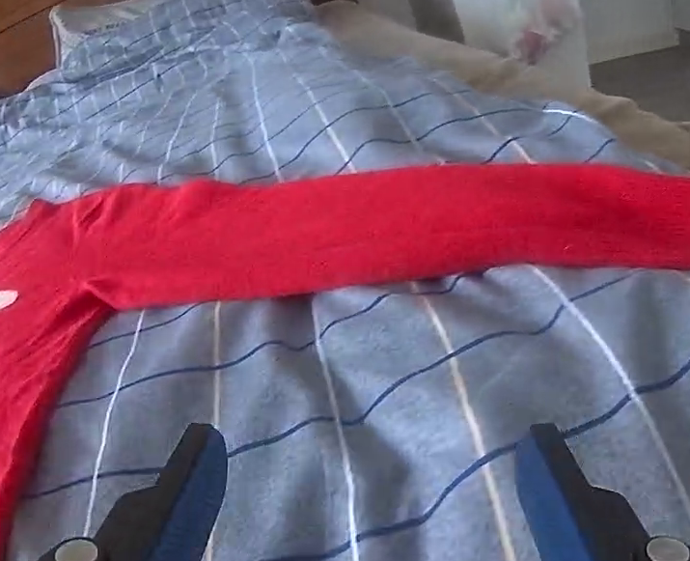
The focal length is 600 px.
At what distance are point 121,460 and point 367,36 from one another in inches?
41.63

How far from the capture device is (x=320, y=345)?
0.811 ft

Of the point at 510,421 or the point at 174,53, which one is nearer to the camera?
the point at 510,421

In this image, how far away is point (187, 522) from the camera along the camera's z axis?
9.1 centimetres

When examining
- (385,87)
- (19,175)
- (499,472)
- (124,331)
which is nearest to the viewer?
(499,472)

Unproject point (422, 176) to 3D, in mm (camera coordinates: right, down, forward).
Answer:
(41, -56, 317)

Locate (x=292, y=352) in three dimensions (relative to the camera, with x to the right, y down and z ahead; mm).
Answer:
(-22, 30, 247)

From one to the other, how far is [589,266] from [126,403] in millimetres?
200

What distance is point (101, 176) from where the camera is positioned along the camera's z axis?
1.805 ft

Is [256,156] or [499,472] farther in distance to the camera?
[256,156]

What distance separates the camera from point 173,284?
0.312 m

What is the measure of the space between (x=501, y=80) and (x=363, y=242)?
1.233 ft

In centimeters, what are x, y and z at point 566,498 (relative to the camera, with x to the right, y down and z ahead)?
(3.5, 3.5, 8.7)

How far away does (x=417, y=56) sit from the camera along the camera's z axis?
2.766ft

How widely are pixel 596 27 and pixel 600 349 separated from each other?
2283 millimetres

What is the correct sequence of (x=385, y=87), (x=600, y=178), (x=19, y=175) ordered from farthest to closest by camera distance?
(x=19, y=175) → (x=385, y=87) → (x=600, y=178)

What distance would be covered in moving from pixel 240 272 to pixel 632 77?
208.5 centimetres

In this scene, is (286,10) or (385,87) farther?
(286,10)

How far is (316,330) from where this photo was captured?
0.259 metres

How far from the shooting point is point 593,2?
6.473 ft

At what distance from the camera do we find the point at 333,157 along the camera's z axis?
0.385 meters

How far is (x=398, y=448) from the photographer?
18.4 centimetres

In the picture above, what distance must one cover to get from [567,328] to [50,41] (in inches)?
74.62
